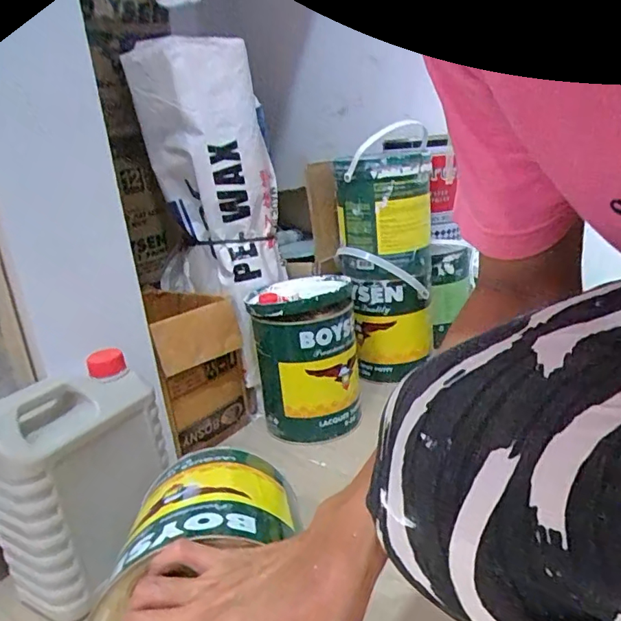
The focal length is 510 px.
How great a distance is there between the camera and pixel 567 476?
178mm

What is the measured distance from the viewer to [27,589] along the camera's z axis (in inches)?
20.63

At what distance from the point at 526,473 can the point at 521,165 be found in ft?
0.670

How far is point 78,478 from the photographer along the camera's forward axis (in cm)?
50.8

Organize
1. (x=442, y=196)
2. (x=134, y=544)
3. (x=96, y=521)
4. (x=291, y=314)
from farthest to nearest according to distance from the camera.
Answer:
(x=442, y=196) > (x=291, y=314) > (x=96, y=521) > (x=134, y=544)

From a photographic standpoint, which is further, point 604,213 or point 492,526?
point 604,213

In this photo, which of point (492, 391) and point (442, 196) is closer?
point (492, 391)

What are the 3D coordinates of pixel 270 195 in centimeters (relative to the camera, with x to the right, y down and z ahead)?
(-7.4, -21.2, 94.0)

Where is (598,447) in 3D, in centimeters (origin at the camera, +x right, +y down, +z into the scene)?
(10.4, 5.0, 18.5)

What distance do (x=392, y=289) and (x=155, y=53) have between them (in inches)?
21.62

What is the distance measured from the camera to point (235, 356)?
34.84 inches

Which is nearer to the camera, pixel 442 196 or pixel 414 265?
pixel 414 265

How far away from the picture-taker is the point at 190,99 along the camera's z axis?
2.705 feet

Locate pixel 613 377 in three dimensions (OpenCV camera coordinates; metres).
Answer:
(0.122, 0.027, 0.206)

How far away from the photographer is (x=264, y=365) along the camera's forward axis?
2.632 ft

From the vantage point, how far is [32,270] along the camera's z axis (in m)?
0.666

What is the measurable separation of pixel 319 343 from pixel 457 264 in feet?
1.463

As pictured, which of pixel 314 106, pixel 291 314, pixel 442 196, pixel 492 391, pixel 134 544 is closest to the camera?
pixel 492 391

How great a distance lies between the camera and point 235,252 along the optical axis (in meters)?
0.892

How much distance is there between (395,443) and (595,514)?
0.076 meters

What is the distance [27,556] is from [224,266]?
52.3 centimetres

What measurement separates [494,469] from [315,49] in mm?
1237

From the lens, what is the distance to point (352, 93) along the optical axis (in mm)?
1244
